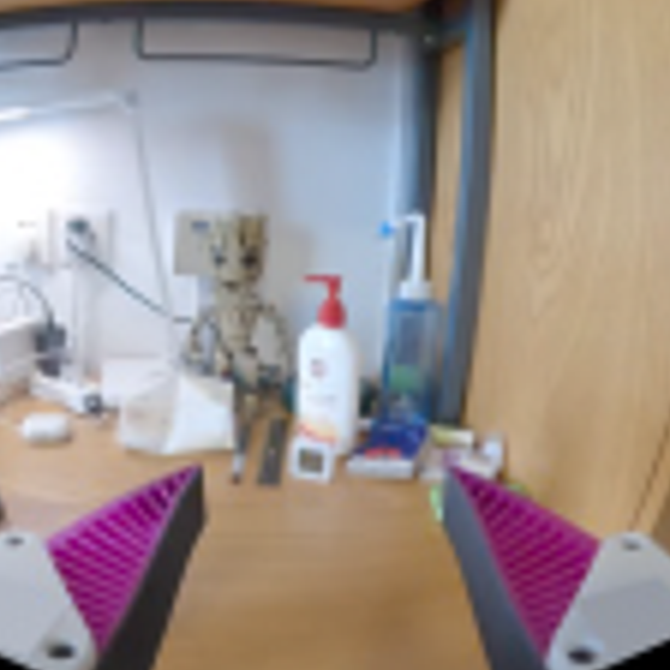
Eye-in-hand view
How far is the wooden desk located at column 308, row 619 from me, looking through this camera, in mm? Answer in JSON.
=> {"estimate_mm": 355}
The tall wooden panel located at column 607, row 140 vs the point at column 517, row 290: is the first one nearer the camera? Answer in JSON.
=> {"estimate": true}
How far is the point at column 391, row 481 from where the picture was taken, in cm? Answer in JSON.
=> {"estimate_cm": 53.9}
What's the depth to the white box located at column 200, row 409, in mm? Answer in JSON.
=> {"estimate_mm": 560}
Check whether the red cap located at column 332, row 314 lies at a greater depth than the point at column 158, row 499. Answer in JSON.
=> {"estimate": true}
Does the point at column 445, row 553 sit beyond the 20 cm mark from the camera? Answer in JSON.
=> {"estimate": true}
